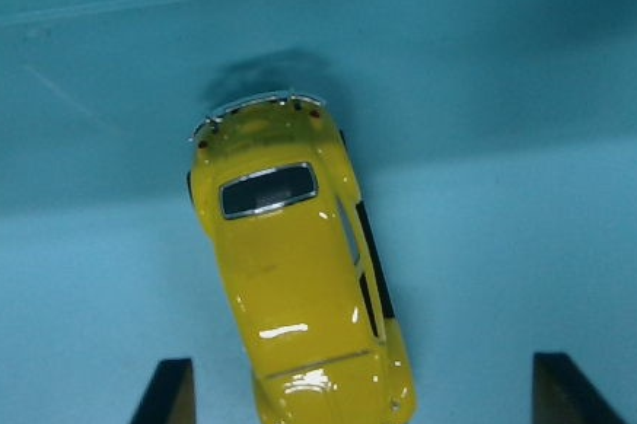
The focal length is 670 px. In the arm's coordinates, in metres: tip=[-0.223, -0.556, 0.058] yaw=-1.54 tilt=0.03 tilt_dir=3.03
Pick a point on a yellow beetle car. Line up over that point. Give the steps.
Yellow beetle car: at (295, 289)
Going straight down, the gripper lands at: (355, 342)
Gap right in the picture ≈ -0.017 m
Gap up in the picture ≈ 0.016 m
Picture right, in the arm's axes = (cos(yaw), sin(yaw)) = (cos(-1.54), sin(-1.54)) = (0.031, -1.000)
Picture up, in the arm's axes = (-sin(yaw), cos(yaw)) = (1.000, 0.031)
Move = gap right · picture right + gap up · picture up = -0.017 · (0.031, -1.000) + 0.016 · (1.000, 0.031) = (0.015, 0.017) m
New position = tip + move = (-0.223, -0.556) + (0.015, 0.017) = (-0.208, -0.539) m
Length of the move = √(0.015² + 0.017²) = 0.023 m
Lined up before the move (within 0.02 m)? 0.023 ≥ 0.02, so no
